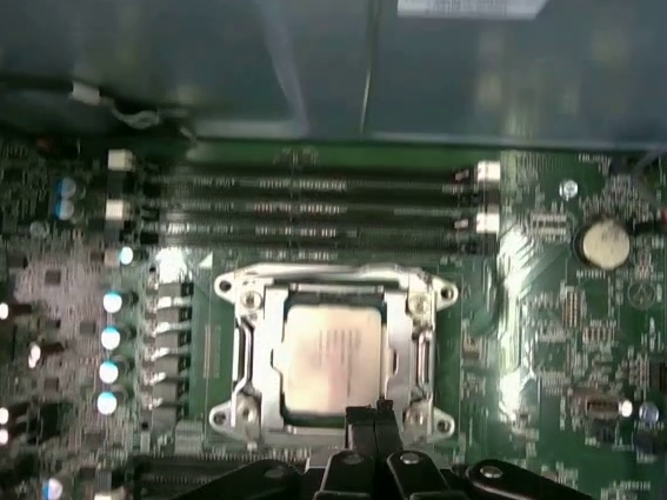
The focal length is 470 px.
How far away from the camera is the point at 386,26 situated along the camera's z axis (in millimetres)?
106

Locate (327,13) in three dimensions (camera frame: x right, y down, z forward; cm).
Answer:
(-0.1, -5.2, 10.2)

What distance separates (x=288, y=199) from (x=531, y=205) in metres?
0.104

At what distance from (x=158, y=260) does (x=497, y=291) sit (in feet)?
0.476

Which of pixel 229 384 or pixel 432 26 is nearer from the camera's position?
pixel 432 26

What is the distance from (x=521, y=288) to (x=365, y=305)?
6.8cm

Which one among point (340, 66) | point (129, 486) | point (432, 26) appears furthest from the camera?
point (129, 486)

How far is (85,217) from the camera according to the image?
20.2 cm

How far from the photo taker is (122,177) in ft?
0.610

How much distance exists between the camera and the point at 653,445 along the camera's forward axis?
19.1 cm

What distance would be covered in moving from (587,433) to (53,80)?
24.3cm

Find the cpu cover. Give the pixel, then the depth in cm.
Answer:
[418,346], 19.2 cm

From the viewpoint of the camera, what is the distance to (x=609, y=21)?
0.324ft

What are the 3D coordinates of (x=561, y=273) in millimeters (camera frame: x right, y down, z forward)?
(98, 10, 197)

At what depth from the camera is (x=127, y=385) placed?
0.199m

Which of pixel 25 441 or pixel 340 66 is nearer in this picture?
pixel 340 66

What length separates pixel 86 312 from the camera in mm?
201

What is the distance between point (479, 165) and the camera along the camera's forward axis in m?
0.183
